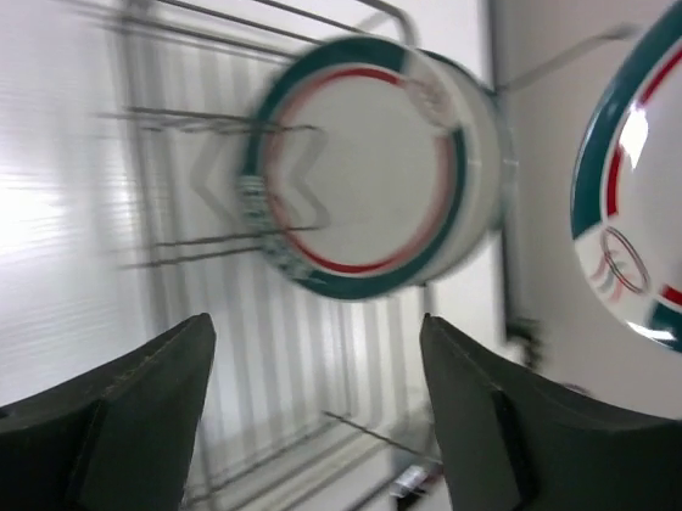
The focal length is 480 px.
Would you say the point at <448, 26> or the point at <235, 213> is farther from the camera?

The point at <448, 26>

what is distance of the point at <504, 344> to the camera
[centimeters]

84.5 cm

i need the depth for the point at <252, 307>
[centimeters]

42.4 cm

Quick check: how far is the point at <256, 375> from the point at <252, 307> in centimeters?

6.2 cm

